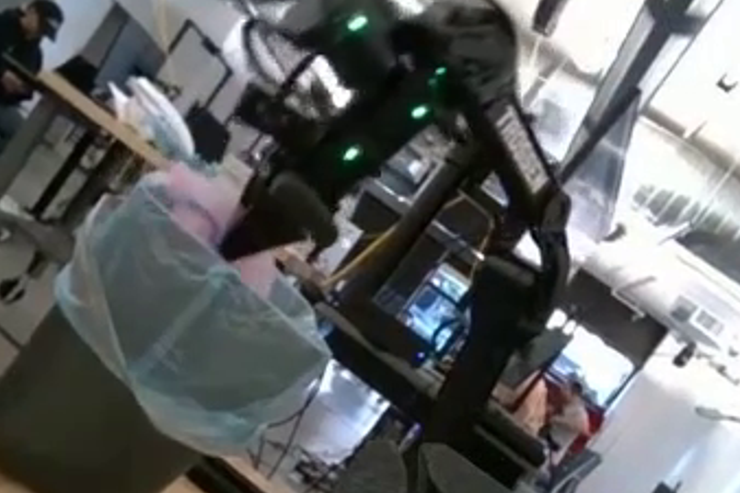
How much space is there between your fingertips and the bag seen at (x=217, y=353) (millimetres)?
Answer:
423mm.
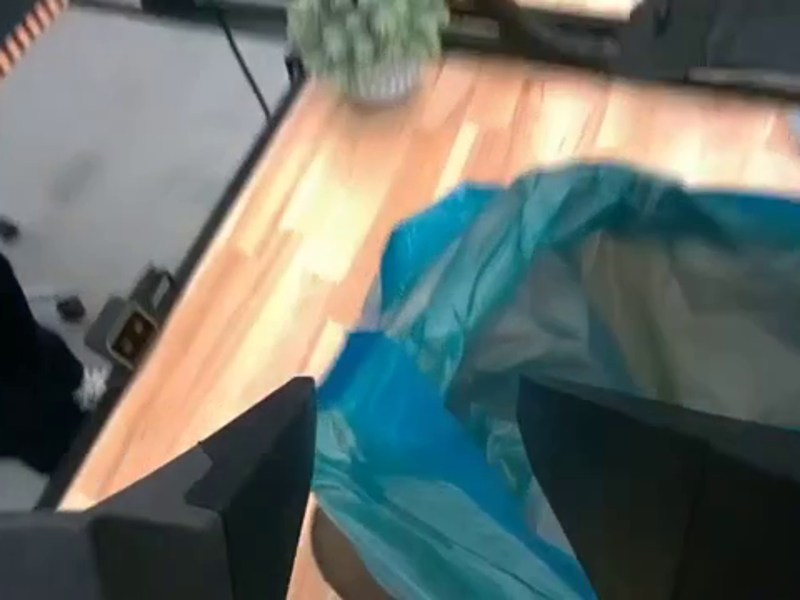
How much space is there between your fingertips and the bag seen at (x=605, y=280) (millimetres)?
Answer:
151mm.
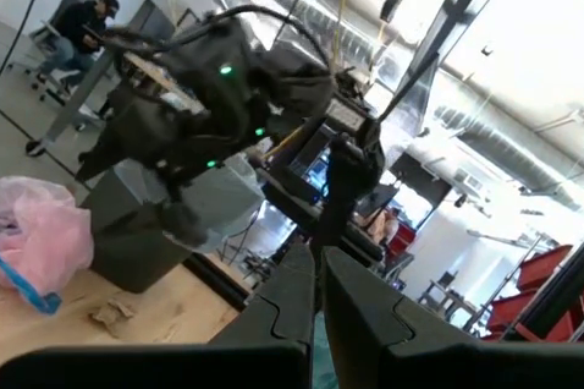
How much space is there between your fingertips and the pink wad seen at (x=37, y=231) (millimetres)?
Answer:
410mm.
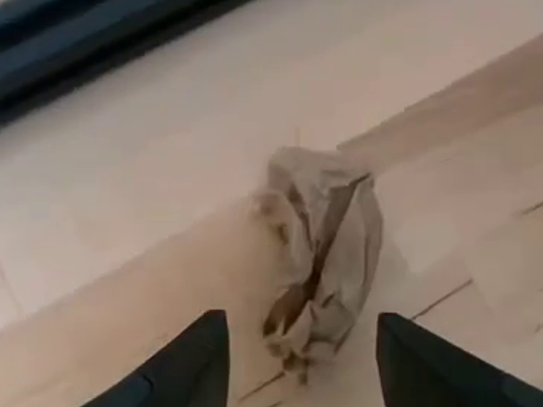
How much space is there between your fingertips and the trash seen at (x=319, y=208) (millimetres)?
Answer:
34mm.
